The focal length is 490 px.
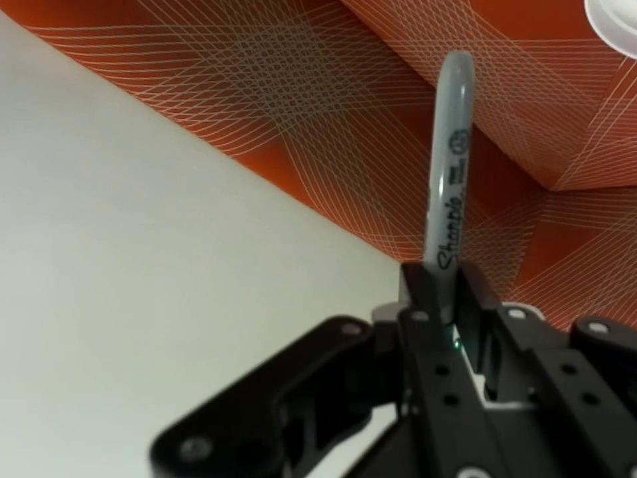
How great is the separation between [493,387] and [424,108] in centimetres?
92.8

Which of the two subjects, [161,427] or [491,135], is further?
[491,135]

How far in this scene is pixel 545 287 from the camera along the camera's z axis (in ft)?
3.550

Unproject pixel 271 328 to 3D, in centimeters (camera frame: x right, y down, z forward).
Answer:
(-9.9, 18.9, 103.8)

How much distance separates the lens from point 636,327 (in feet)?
2.970

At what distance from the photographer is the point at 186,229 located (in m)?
0.935

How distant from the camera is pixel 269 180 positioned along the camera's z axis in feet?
3.069

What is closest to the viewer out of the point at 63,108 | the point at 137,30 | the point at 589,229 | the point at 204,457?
the point at 204,457

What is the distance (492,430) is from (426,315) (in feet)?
0.166

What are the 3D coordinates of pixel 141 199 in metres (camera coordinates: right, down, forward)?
(-0.314, -0.070, 0.893)

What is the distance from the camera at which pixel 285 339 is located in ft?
3.464

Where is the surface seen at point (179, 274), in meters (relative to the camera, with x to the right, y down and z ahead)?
(-0.260, 0.067, 0.937)

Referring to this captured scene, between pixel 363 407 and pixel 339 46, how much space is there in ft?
2.885

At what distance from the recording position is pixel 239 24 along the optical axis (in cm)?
80.8

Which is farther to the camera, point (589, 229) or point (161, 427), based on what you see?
point (589, 229)

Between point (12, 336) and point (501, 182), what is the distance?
1006mm

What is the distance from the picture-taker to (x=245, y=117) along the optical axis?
2.776 ft

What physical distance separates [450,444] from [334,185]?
87.8 cm

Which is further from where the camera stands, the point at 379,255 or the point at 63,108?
the point at 379,255

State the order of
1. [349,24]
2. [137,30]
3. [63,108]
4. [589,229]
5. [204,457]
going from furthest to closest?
[589,229], [349,24], [63,108], [137,30], [204,457]

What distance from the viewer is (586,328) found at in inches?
4.57

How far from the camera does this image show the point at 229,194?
3.182ft

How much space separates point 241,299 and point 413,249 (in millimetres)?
379
